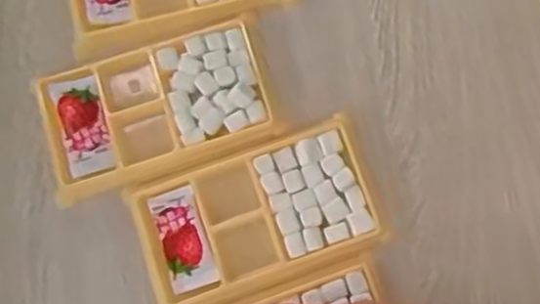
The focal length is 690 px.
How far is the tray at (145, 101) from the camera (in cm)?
40.5
